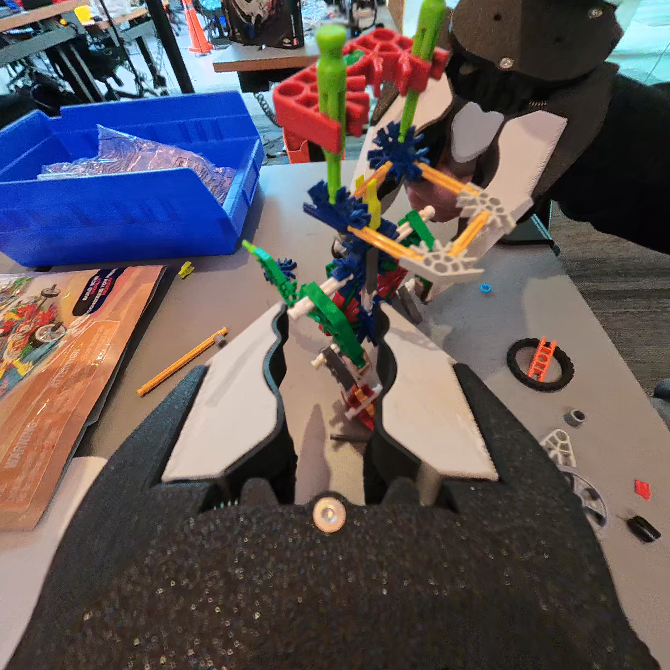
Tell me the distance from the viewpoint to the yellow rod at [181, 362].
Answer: 0.243 m.
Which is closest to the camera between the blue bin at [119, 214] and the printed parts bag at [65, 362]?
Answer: The printed parts bag.
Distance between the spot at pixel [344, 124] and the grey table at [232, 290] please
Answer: 0.257 m.
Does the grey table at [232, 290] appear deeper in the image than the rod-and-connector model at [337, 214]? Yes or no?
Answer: Yes.
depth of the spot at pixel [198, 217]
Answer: 0.286 m.
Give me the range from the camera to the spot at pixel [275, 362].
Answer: 0.100 m.
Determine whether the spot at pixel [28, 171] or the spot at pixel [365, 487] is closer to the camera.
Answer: The spot at pixel [365, 487].
